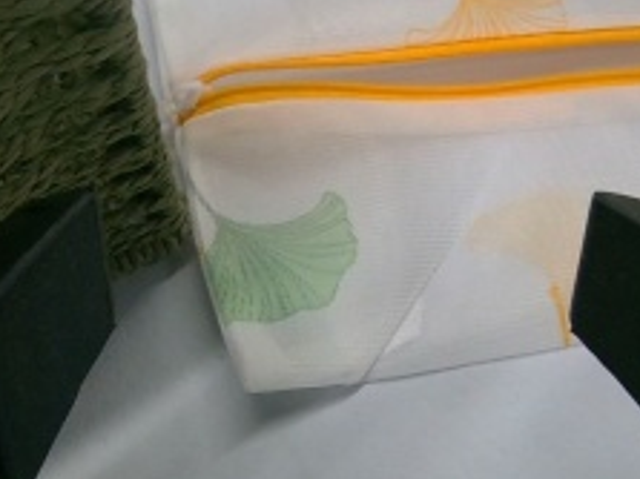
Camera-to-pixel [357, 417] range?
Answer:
Around 147 millimeters
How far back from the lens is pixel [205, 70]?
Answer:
Around 187 millimeters
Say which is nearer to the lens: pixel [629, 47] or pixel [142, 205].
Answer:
Pixel [142, 205]
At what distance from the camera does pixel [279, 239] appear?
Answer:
Around 159 millimeters
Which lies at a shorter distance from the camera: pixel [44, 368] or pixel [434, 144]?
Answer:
Pixel [44, 368]
